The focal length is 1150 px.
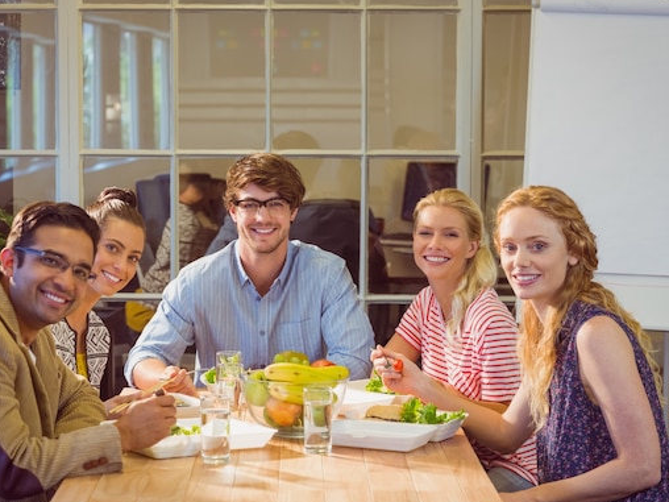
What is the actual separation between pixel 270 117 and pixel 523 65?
0.93 metres

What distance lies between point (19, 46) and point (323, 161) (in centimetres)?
119

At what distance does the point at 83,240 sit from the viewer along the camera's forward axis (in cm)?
219

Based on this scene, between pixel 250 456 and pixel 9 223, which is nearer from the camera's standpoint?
pixel 250 456

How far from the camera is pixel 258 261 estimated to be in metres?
3.22

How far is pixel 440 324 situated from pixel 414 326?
0.20 meters

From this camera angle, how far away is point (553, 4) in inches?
146

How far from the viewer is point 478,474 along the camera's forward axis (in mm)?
2090

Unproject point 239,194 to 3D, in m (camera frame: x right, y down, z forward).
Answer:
(-0.26, -0.16, 3.18)

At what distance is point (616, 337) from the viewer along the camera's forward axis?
7.53 ft

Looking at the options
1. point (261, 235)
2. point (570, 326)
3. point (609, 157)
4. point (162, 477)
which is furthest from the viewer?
point (609, 157)

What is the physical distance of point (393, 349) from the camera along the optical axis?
336 centimetres

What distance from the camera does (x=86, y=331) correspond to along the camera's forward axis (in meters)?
3.18

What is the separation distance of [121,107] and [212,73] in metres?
0.36

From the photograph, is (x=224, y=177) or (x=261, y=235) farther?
(x=224, y=177)

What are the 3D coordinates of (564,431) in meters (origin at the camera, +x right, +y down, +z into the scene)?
(0.48, 0.37, 2.39)

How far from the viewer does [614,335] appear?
2.30m

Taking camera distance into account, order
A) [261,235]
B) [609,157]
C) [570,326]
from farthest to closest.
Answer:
[609,157] > [261,235] > [570,326]

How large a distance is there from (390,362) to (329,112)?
184 cm

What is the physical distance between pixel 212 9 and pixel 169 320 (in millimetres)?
1431

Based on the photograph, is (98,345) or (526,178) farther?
(526,178)

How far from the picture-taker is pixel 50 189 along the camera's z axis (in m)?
4.24

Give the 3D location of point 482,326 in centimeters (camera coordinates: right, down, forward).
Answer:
(38, 19, 292)
